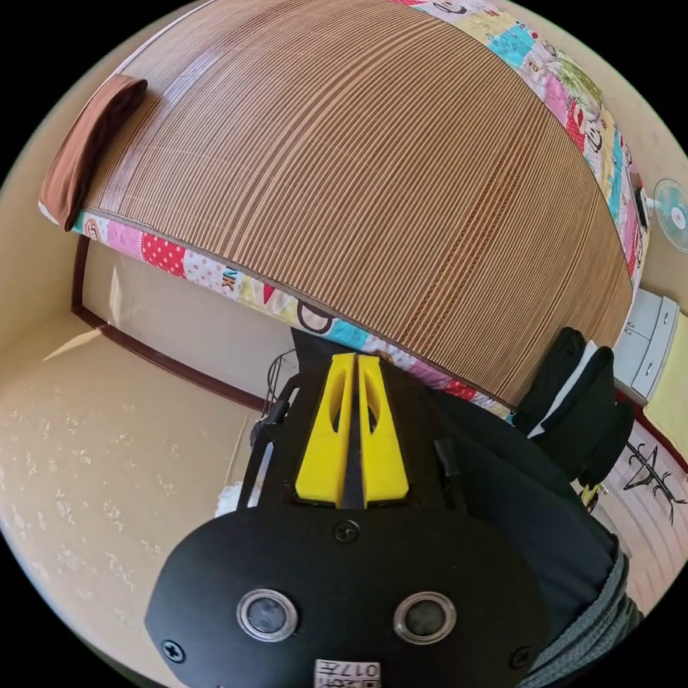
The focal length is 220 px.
camera range to the spot at pixel [173, 443] (inches) = 24.6
the spot at pixel [325, 193] observed depth (inches) = 10.4
the spot at pixel [392, 263] depth value (inches) = 12.2
the striped bamboo mat at [353, 183] camera distance (inches) = 10.3
camera depth of the spot at pixel [473, 234] (inches) = 11.8
which farther the spot at pixel [268, 211] or the spot at pixel [448, 256] = spot at pixel [448, 256]
depth of the spot at pixel [399, 245] (inches) = 11.8
point-to-point distance the striped bamboo mat at [353, 183]–the spot at pixel [448, 256] (inches) = 7.2
